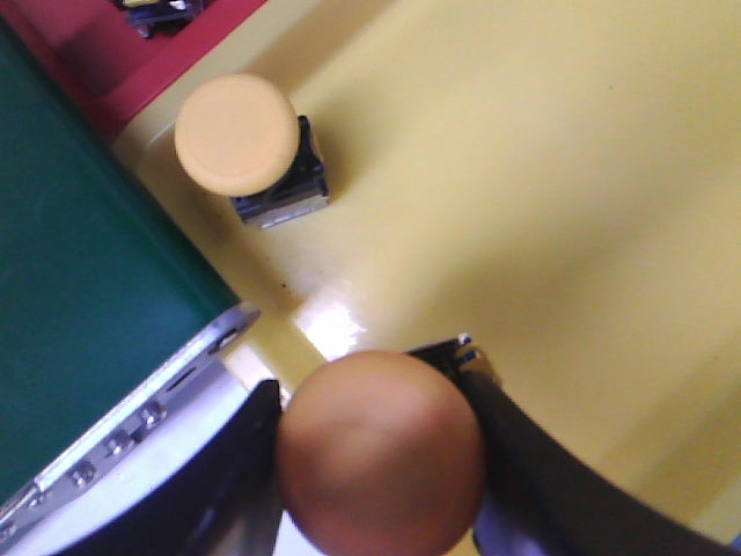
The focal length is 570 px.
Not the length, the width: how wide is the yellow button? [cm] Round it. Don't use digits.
four centimetres
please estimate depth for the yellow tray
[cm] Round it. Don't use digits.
twenty-five centimetres
